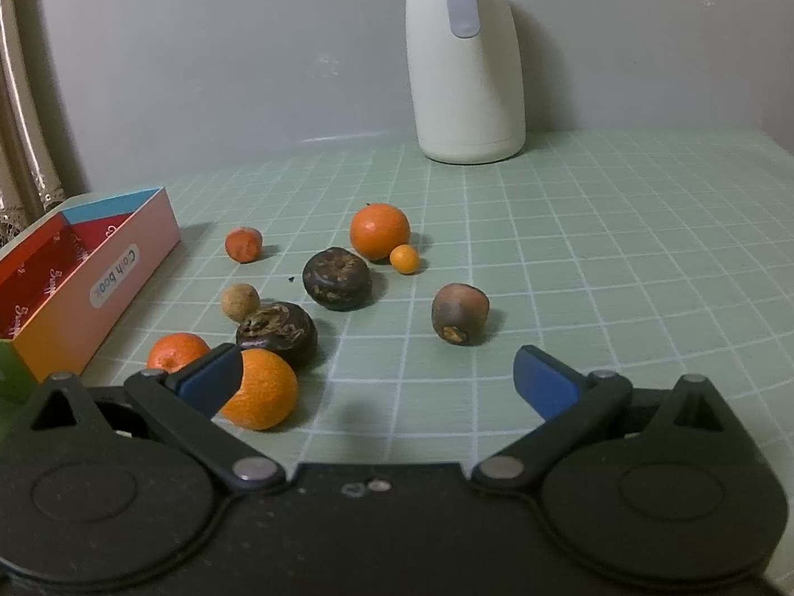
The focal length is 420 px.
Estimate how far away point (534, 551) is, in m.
0.04
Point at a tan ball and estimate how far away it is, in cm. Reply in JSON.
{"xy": [240, 301], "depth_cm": 25.4}
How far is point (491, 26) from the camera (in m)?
0.37
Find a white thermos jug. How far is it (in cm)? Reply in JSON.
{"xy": [463, 53], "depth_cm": 38.6}
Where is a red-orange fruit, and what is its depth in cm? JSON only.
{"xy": [244, 244], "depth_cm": 32.8}
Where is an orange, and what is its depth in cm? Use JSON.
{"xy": [261, 391], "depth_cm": 17.4}
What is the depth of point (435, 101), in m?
0.43
